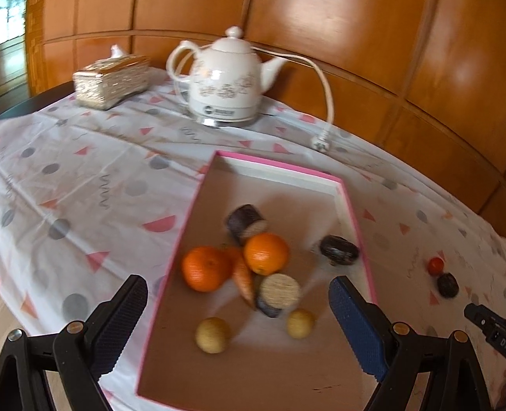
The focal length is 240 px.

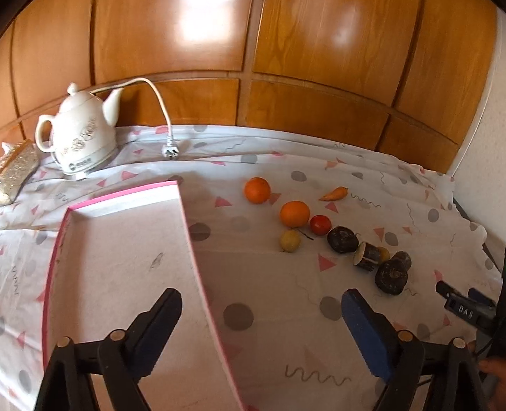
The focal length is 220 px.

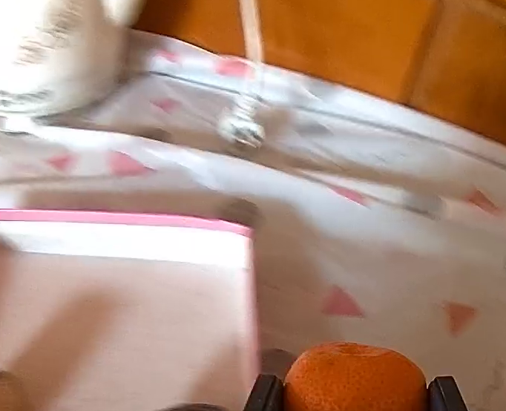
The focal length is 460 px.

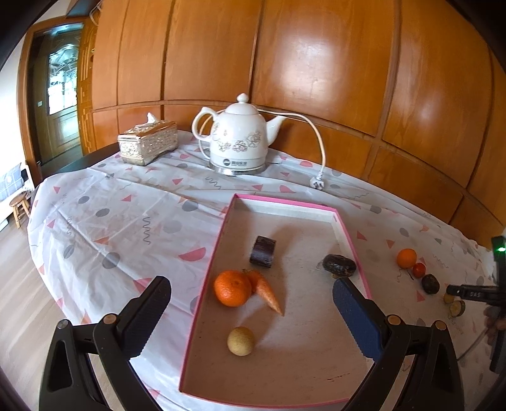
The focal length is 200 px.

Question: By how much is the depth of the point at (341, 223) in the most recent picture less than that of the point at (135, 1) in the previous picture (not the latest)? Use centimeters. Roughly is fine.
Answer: 8

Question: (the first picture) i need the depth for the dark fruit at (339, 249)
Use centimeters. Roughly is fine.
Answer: 23

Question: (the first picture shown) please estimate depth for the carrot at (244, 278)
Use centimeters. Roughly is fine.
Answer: 20

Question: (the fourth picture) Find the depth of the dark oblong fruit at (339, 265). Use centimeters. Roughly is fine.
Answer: 22

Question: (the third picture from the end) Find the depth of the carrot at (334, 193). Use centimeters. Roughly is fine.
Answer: 36

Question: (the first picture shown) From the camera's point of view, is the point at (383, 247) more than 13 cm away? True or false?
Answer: True

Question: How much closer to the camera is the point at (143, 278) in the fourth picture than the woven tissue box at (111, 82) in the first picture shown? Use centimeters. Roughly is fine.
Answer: 20

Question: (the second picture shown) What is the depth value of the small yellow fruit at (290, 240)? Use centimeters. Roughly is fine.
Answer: 26

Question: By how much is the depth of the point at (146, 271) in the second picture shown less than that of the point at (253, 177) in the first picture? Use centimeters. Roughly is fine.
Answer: 12

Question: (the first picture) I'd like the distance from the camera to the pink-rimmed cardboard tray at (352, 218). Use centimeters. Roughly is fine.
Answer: 28

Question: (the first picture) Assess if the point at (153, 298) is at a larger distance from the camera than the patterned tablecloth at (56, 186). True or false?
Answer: False

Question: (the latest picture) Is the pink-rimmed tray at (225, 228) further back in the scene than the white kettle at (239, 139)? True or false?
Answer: False

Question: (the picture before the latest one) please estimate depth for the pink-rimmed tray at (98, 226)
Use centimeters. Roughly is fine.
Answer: 26

